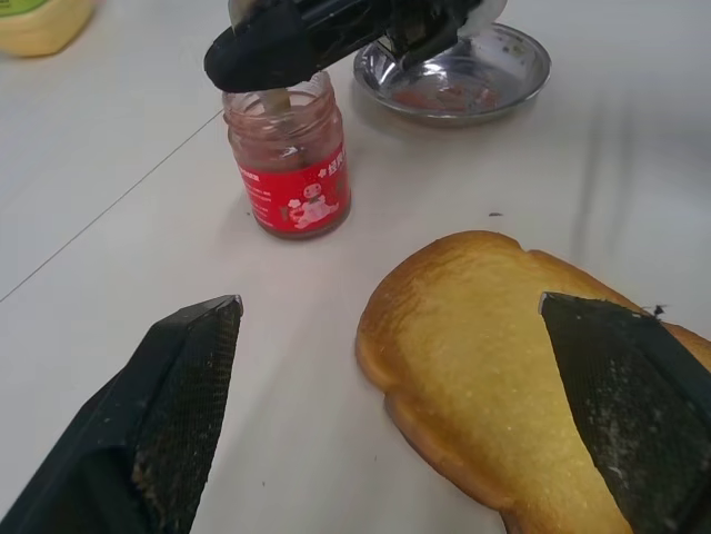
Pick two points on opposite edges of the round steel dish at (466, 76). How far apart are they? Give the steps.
True size ~ 13.1 cm
Edge pixels: (366, 93), (550, 63)
Size in pixels = sqrt((550 - 366)**2 + (93 - 63)**2) = 186 px
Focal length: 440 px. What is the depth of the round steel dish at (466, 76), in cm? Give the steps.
Distance = focal length * true size / size in pixels = 440 * 13.1 / 186 = 31.0 cm
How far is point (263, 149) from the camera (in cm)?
19.8
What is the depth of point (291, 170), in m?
0.21
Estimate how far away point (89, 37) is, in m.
0.45
